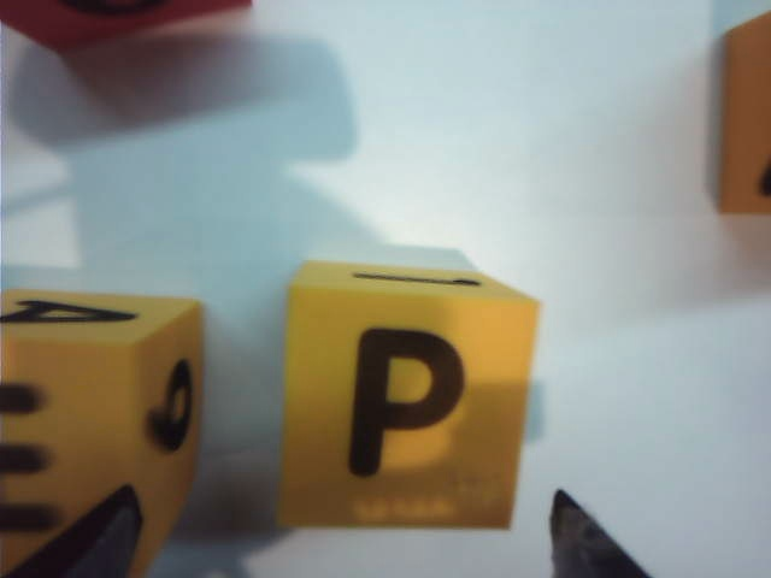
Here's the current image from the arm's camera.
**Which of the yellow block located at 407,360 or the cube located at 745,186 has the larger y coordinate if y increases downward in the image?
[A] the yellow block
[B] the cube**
[A] the yellow block

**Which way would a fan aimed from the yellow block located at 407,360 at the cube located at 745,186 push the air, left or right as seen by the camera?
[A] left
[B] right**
[B] right

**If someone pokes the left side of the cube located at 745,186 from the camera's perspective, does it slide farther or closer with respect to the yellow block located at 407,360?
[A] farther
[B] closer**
[A] farther

